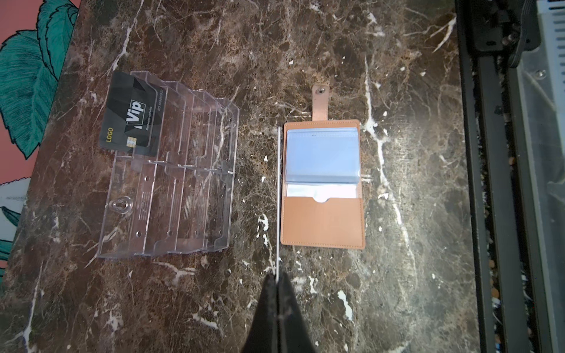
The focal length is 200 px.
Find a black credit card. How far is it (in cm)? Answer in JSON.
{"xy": [136, 99], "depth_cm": 23.8}
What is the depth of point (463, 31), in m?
0.271
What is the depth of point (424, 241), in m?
0.237
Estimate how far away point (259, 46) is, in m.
0.328
